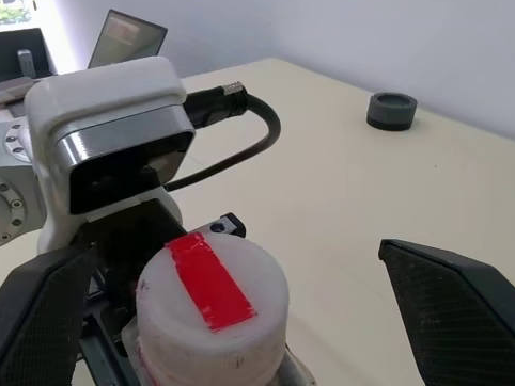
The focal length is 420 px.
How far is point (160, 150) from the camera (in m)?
0.14
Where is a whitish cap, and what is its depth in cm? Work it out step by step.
Pixel: (212, 296)
Edges: (138, 319), (286, 319)
Apparent span = 286 - 138 = 148 px
Real span ~ 3.9 cm
Distance = focal length * real span / apparent span = 420 * 3.9 / 148 = 11.1 cm
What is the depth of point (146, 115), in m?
0.13
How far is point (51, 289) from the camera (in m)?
0.08
